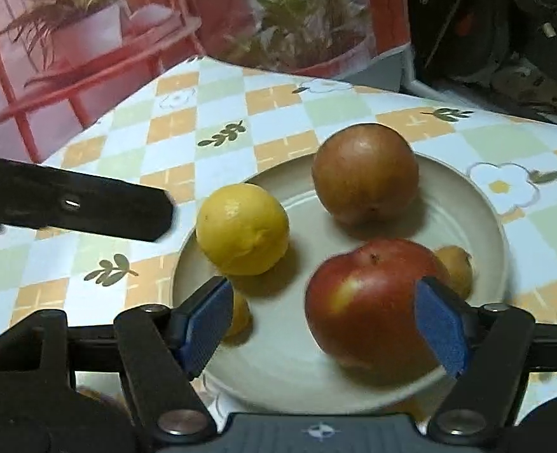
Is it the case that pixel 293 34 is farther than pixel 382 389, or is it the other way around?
pixel 293 34

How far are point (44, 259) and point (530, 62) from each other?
3.390 feet

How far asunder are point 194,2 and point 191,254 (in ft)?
2.377

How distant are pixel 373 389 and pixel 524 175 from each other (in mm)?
187

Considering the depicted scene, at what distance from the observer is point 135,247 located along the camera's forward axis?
0.354 meters

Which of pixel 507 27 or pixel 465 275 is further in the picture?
pixel 507 27

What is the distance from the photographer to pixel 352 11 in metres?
0.983

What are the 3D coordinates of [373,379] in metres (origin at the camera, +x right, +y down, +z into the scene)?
(0.045, 0.076, 0.223)

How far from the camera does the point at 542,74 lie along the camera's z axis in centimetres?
104.2

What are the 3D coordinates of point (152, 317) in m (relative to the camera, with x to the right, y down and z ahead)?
(-0.027, 0.020, 0.099)

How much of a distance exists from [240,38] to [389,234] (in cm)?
77.1

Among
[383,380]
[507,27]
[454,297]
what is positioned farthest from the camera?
[507,27]

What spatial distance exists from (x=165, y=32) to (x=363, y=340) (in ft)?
2.721

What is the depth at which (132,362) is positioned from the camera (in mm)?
78

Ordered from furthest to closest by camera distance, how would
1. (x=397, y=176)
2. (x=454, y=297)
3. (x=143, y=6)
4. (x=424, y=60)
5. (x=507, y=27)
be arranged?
(x=424, y=60)
(x=507, y=27)
(x=143, y=6)
(x=397, y=176)
(x=454, y=297)

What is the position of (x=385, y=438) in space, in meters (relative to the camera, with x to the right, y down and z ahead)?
(0.013, 0.028, 0.057)

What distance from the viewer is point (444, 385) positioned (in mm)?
215

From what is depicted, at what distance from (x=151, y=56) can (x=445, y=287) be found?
0.884 metres

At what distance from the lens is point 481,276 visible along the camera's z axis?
23.8 cm

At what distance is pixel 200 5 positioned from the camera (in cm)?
86.1

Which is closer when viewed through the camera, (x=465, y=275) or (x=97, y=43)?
(x=465, y=275)

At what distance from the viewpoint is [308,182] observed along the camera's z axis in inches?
12.99

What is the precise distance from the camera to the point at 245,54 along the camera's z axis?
3.140ft
